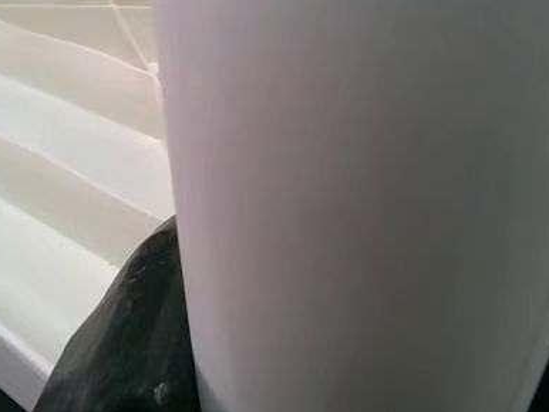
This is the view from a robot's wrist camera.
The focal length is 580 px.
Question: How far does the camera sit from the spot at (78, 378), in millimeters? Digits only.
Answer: 60

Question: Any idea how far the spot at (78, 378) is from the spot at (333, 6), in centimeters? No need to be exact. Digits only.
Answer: 4

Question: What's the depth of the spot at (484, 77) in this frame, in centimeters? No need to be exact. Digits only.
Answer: 5

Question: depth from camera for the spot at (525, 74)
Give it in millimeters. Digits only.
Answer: 47

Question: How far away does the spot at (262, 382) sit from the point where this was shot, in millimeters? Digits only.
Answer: 58

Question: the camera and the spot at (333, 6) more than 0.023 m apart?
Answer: Yes.

